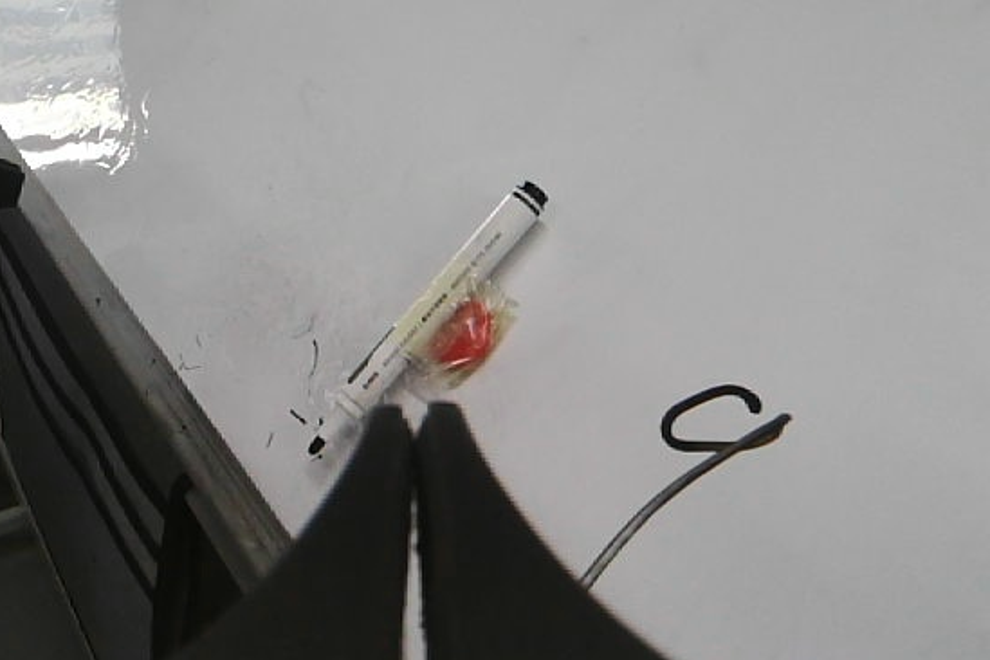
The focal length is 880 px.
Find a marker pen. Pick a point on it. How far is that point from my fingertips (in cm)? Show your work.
Where the fingertips would meet: at (425, 466), depth ≈ 11.7 cm
Marker pen: at (523, 204), depth ≈ 35.9 cm
Forward = object depth - fingertip depth = 35.9 - 11.7 = 24.2 cm
Right of the fingertips ≈ 4.2 cm
Down from the fingertips ≈ -4.1 cm
Total distance = √(forward² + right² + down²) = √(24.2² + 4.2² + (-4.1)²) = 24.9 cm
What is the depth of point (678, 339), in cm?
31.3
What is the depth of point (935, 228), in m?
0.292
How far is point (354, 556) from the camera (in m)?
0.077
